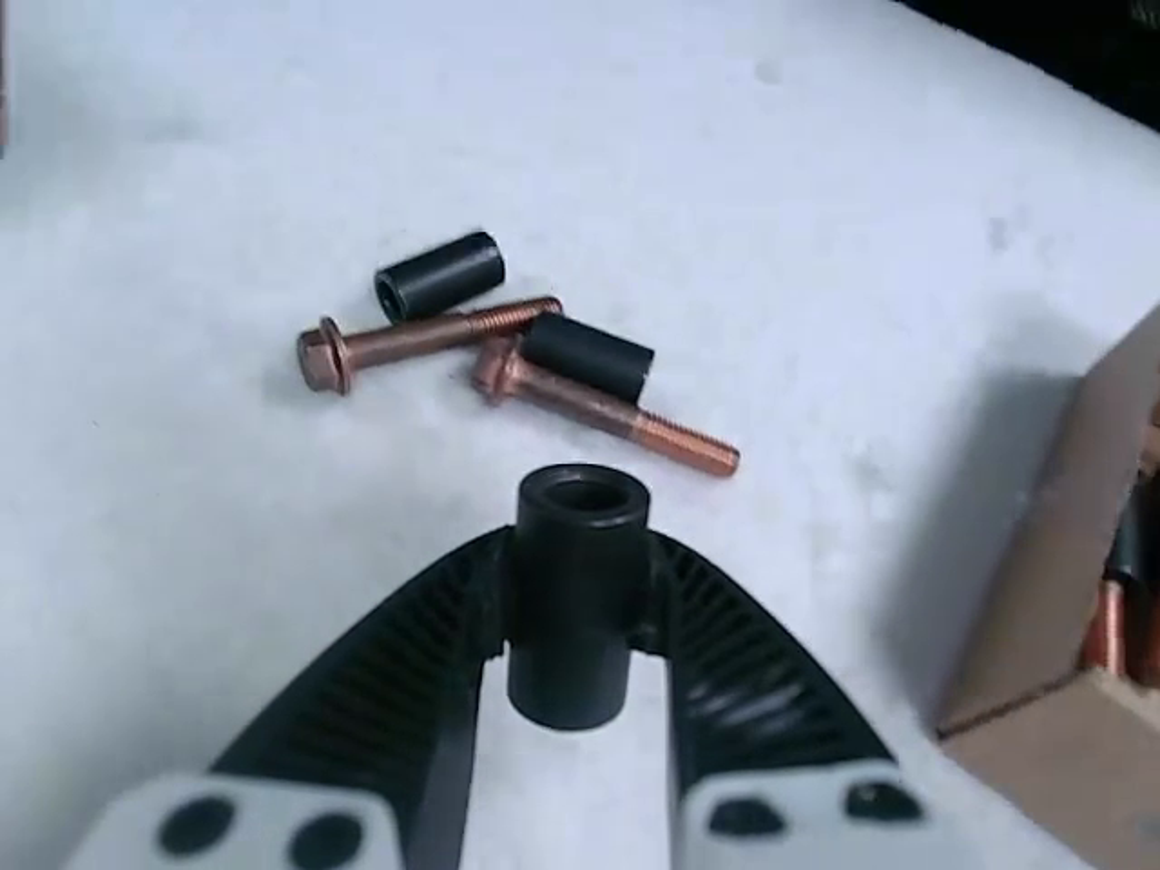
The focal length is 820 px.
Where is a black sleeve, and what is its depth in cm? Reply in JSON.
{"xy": [575, 626], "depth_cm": 11.9}
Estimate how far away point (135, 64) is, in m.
0.26
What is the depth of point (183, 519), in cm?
18.0
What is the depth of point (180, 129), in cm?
24.5
